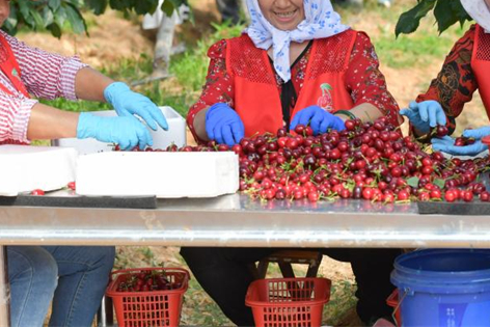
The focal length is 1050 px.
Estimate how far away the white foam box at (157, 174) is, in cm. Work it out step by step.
Edge pixels: (75, 175), (239, 174)
Physical span ≈ 38.6 cm
Apparent span = sqrt((239 - 75)^2 + (175 - 174)^2) = 164 px
Depth = focal length * physical span / apparent span = 1050 * 38.6 / 164 = 247.1 cm
